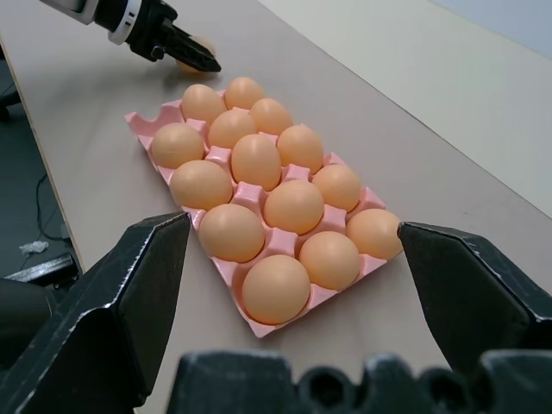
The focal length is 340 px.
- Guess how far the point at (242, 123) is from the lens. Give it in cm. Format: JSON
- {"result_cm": 29.2}
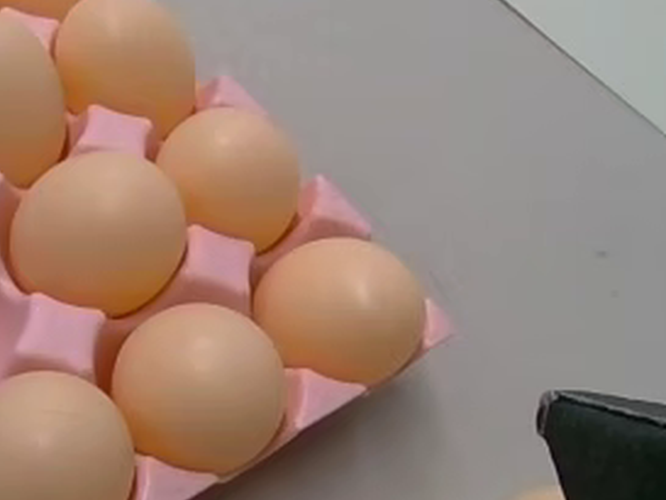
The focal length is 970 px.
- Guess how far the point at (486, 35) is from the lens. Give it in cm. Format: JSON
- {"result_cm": 39.2}
